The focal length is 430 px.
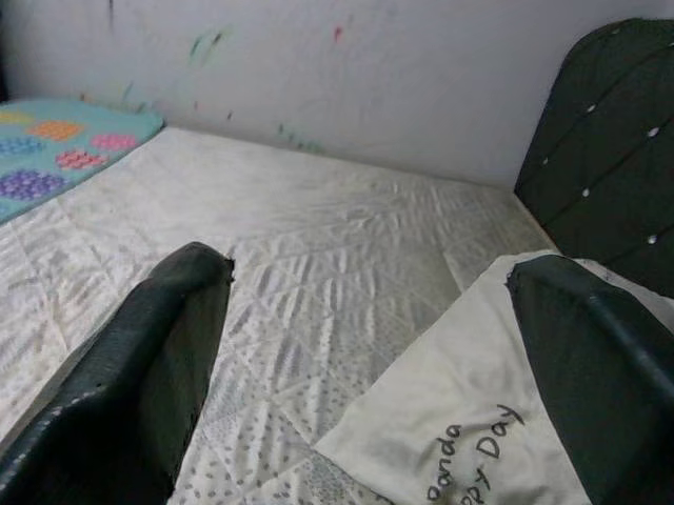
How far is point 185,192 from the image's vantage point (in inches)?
41.08

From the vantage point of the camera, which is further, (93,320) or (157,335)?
(93,320)

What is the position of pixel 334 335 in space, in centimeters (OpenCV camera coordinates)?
(-0.7, 14.0, 69.4)

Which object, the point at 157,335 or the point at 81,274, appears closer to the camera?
the point at 157,335

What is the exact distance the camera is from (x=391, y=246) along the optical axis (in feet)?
3.235

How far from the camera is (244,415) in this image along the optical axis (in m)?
0.537

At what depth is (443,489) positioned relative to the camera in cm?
44.1

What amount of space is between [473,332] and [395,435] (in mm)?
164

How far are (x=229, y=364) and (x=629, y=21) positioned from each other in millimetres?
1319

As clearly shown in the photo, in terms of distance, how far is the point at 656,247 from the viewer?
80.3 centimetres

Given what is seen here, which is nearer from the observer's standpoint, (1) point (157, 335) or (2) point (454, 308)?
(1) point (157, 335)

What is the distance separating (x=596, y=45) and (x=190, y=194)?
3.709ft

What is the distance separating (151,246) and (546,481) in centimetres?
73.6

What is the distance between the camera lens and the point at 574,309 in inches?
3.04

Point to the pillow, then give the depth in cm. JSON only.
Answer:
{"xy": [496, 420], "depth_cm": 43.5}

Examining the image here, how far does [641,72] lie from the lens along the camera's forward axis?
92.7 cm

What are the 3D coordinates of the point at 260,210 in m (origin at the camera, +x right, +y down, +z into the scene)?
(-0.188, -0.092, 1.022)

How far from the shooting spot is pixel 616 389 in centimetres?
6.7
